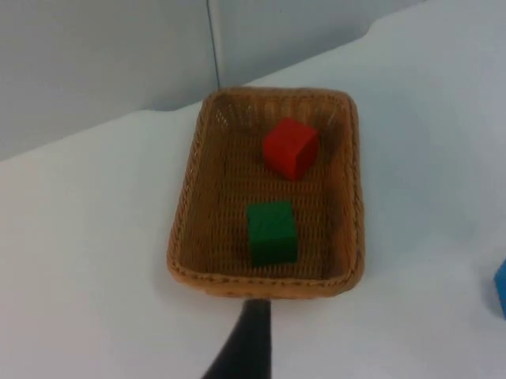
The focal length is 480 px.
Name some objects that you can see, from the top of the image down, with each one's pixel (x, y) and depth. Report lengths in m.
red cube: [292, 147]; 0.569 m
brown wicker basket: [225, 172]; 0.615 m
green cube: [271, 226]; 0.498 m

